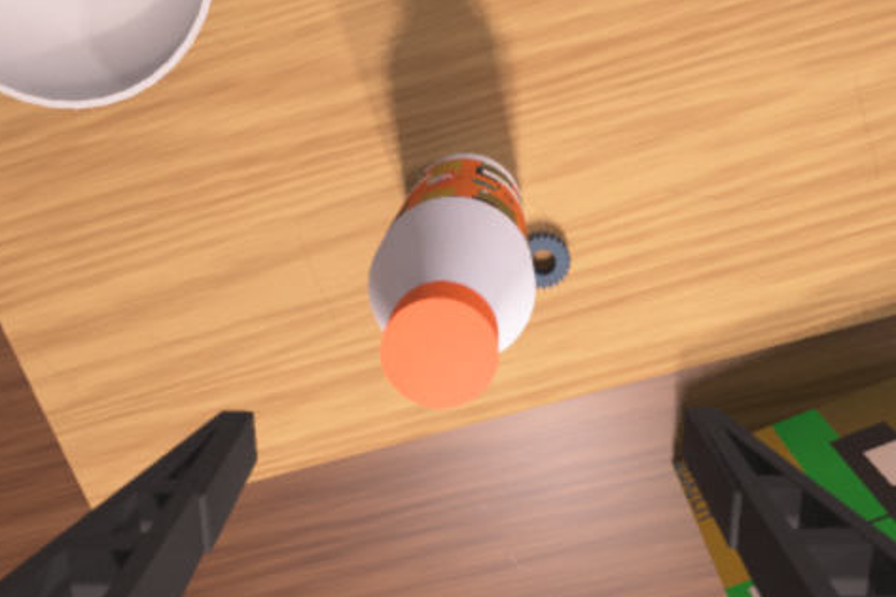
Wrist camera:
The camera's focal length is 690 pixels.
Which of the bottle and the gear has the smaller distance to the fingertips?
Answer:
The bottle
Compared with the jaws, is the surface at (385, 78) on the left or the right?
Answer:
Left
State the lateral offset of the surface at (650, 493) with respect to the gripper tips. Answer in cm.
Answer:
9.5 cm right
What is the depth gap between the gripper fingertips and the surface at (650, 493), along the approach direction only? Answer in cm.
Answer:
Around 20.1 cm
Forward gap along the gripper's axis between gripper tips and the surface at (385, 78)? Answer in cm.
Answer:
Around 20.4 cm
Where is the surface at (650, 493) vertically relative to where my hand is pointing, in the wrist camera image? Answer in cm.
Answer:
15.8 cm down
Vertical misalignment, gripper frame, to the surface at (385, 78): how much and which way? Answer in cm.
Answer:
5.5 cm up
